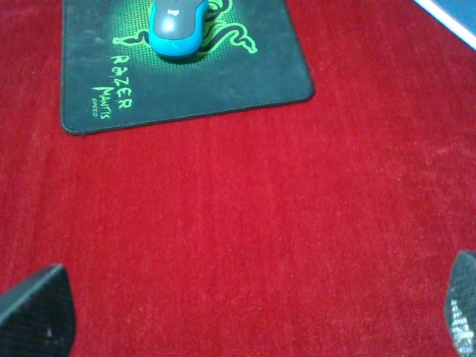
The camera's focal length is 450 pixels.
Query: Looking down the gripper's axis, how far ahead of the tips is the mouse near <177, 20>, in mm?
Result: around 375 millimetres
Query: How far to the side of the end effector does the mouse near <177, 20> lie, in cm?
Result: left: 6.7 centimetres
